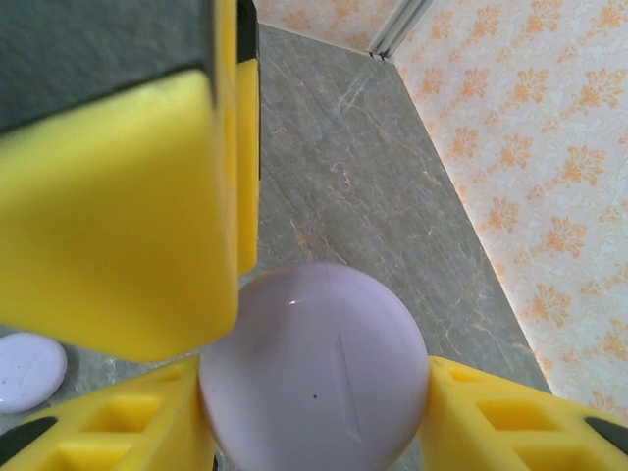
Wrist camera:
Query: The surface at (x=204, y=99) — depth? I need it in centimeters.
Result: 3.4 cm.
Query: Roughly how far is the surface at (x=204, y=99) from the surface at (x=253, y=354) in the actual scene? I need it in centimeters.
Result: 5.3 cm.
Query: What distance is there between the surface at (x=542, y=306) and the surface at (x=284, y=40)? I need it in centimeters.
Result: 55.0 cm.
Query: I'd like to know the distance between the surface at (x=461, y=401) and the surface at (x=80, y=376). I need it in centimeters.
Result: 28.6 cm.
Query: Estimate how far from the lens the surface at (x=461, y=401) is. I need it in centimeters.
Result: 6.9 cm.
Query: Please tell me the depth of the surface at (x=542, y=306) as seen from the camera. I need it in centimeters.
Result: 52.7 cm.
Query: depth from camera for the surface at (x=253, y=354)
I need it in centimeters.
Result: 7.4 cm.
